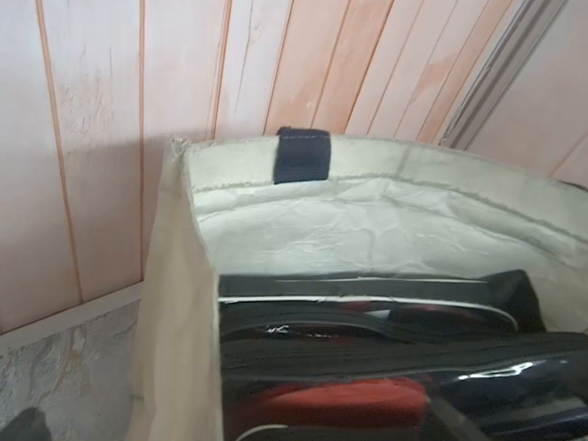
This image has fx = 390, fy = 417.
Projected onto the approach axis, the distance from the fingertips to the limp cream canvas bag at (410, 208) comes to 6.4 inches.
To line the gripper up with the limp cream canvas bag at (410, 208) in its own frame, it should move 4.5 inches right and 1.3 inches down.
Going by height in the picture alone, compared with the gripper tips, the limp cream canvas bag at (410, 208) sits higher.
